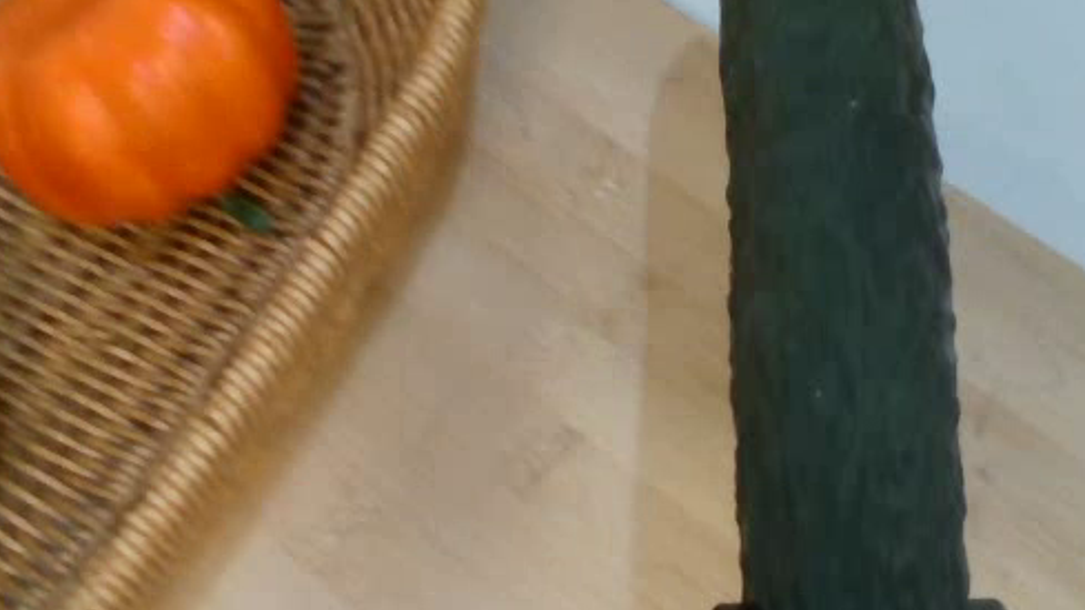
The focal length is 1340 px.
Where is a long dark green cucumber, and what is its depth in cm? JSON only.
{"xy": [848, 407], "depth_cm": 16.7}
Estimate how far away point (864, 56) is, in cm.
18.3
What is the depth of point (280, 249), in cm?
35.7
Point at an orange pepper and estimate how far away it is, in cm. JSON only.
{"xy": [136, 63], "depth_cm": 30.8}
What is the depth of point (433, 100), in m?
0.300
